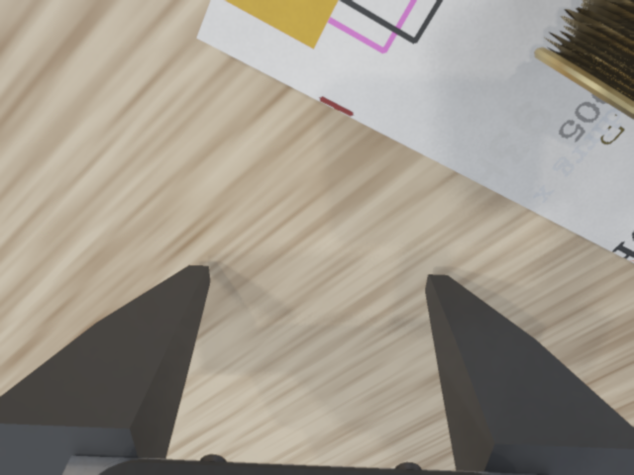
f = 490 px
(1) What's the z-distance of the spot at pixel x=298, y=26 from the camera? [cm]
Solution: approx. 10.4 cm
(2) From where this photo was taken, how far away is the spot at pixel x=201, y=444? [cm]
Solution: approx. 20.8 cm
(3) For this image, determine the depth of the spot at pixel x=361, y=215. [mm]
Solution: approx. 146 mm
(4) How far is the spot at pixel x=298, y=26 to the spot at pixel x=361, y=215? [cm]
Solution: approx. 5.9 cm
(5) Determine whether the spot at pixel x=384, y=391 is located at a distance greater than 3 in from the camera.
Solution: yes
